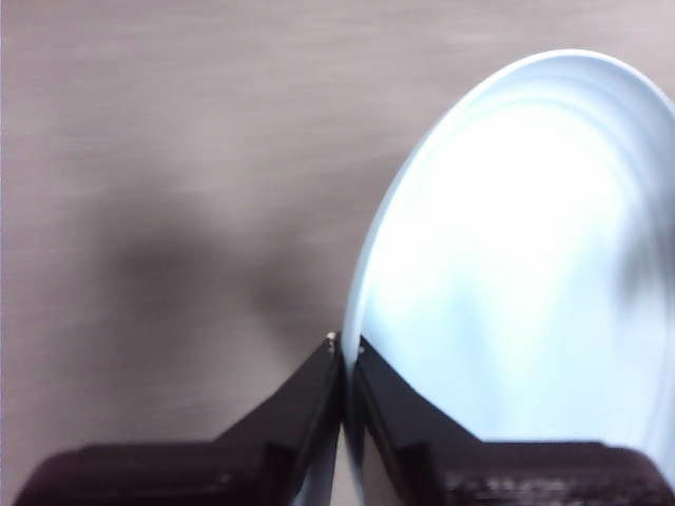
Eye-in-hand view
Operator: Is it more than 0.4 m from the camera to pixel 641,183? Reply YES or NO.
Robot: NO
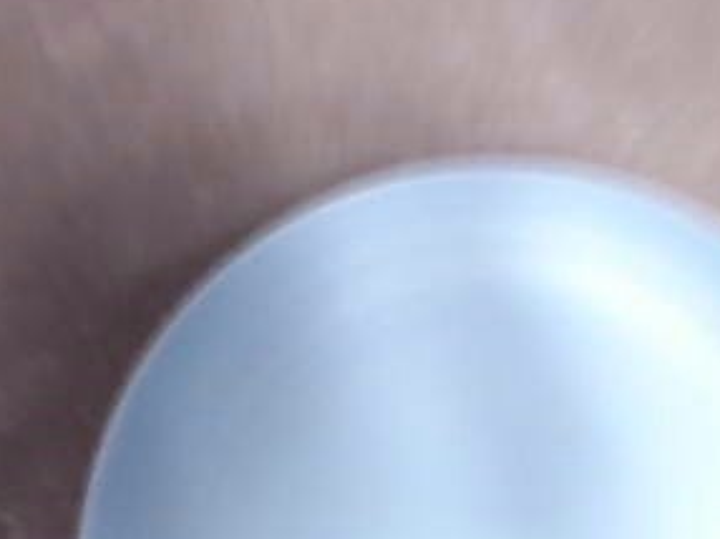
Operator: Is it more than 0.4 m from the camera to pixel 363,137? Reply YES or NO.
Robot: NO
